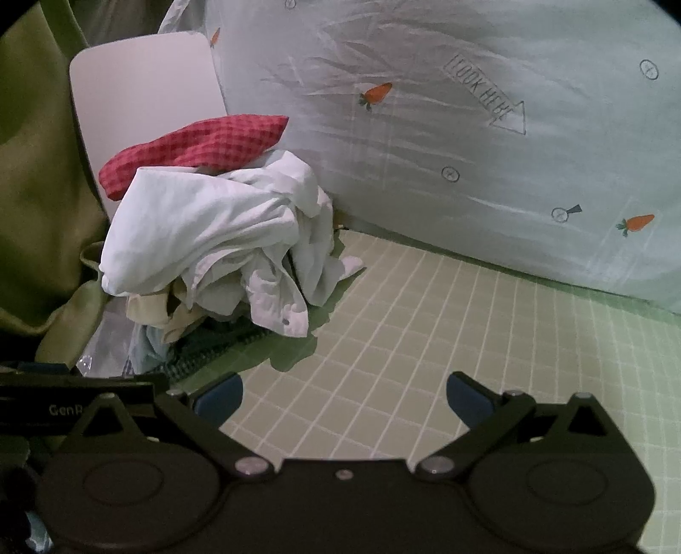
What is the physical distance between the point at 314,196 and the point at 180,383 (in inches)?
13.85

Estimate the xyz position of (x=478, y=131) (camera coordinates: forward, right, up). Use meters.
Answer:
(0.404, 0.201, 0.242)

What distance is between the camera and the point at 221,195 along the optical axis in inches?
14.14

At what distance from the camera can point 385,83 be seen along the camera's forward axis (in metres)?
0.439

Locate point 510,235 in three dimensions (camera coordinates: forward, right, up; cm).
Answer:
(49.0, 28.6, 9.9)

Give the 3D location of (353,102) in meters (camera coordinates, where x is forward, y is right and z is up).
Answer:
(0.497, 0.014, 0.340)

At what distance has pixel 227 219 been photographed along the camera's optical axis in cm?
36.3

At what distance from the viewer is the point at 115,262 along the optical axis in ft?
0.981

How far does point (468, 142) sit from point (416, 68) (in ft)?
0.474

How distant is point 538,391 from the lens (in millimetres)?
335

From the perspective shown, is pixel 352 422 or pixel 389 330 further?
pixel 389 330

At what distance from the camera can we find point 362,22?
38.6 cm

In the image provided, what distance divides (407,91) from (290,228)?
0.962 ft

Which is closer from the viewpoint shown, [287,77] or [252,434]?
[252,434]

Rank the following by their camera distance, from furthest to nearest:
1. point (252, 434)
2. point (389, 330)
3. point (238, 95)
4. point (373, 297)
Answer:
point (238, 95)
point (373, 297)
point (389, 330)
point (252, 434)

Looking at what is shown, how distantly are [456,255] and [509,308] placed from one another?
0.600ft

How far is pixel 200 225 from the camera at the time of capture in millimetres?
346

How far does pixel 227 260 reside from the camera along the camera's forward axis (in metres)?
0.379

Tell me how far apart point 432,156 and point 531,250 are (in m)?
0.237

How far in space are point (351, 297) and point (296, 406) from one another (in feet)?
0.741

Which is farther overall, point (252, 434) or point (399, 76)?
point (399, 76)

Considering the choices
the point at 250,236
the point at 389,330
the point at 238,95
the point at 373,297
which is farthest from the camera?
the point at 238,95

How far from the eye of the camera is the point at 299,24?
445 millimetres
